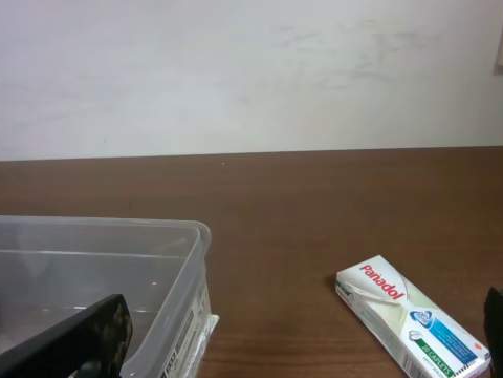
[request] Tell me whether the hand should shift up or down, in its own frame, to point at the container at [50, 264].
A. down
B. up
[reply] A
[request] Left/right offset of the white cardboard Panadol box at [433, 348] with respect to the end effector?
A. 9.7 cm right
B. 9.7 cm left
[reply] A
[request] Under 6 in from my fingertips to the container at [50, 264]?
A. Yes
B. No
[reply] B
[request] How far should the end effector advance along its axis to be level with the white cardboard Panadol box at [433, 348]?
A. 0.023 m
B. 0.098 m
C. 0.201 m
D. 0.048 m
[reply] B
